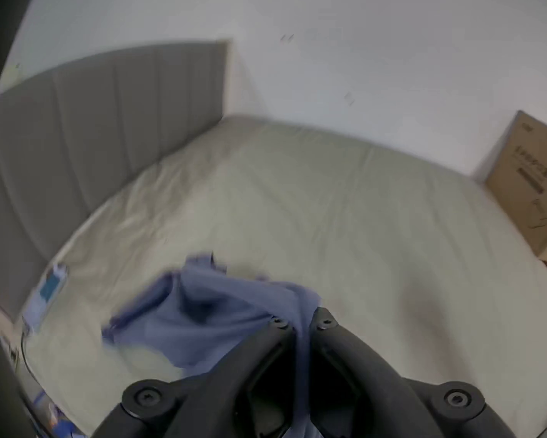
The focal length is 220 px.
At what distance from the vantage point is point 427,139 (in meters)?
0.83

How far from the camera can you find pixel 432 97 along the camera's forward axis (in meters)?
0.70

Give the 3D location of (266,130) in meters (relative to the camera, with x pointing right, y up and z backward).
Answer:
(-0.038, 0.369, -0.868)

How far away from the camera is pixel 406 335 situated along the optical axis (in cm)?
27.3

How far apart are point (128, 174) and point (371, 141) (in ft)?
3.24

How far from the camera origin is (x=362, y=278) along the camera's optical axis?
1.176 feet

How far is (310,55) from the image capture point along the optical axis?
0.75 m

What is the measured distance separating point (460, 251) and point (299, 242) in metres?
0.42

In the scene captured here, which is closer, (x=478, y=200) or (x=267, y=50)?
(x=478, y=200)

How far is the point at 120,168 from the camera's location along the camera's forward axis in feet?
1.58

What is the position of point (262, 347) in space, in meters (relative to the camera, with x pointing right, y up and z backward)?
(-0.005, -0.049, -0.075)

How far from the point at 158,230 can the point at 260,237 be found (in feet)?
0.69

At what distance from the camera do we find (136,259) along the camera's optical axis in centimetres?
35.7

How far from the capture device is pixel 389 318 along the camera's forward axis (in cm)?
29.8

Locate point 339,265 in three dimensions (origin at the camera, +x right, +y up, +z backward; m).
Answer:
(0.119, -0.085, -0.380)

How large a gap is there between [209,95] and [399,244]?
886mm

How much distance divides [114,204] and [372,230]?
24.63 inches

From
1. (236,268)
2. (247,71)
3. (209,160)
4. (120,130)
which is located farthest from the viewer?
(247,71)

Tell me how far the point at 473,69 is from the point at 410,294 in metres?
1.06

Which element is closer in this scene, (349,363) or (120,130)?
(349,363)

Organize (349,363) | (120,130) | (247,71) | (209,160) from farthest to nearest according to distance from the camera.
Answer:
(247,71), (209,160), (120,130), (349,363)

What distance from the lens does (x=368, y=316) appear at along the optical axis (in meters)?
0.30

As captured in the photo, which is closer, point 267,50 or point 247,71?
point 267,50
